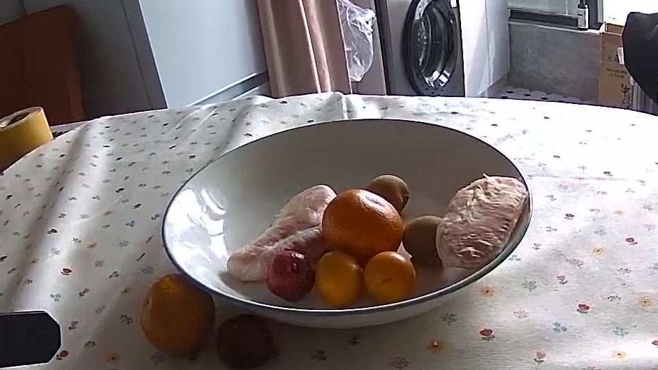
(1) In the frame, is the orange at 360,226 to the right or to the left of the dark brown fruit at 244,340?
Solution: Right
(2) When the dark brown fruit at 244,340 is moved to the white bowl at 232,198, is the motion up or down in the image?
Solution: Up
(3) To reach where the white bowl at 232,198 sits, must the yellow tape roll move closer to the camera or farther from the camera?
Solution: Closer
(4) Horizontal direction for moving the orange at 360,226 to the white bowl at 232,198? (left/right)
Solution: Left
